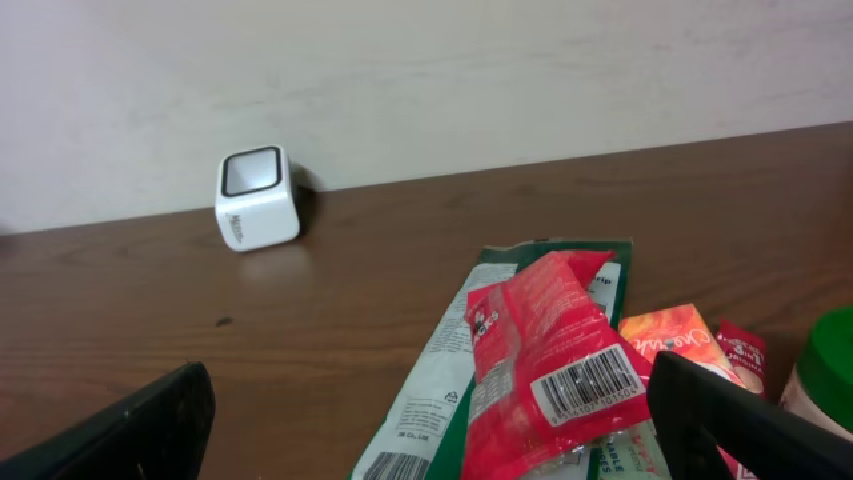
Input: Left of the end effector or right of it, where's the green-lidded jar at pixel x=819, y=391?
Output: Right
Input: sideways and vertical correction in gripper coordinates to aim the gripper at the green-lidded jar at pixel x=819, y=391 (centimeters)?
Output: Right by 17.4 centimeters, then down by 6.9 centimeters
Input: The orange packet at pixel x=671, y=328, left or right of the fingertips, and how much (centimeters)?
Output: Right by 15.4 centimeters
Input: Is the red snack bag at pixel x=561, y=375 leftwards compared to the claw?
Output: No
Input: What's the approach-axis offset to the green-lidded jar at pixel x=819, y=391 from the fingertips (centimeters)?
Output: 7.4 centimeters
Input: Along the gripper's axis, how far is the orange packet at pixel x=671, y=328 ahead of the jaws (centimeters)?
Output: 15.0 centimeters
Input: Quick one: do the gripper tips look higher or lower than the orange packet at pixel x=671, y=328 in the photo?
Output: Lower
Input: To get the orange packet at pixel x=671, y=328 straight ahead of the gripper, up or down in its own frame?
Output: Down
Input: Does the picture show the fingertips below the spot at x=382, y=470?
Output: No
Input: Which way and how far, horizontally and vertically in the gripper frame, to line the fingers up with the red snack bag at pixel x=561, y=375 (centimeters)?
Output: Right by 6.1 centimeters, then down by 6.2 centimeters
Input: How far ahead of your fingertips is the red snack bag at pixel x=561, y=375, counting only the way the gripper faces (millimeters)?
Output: 76 millimeters
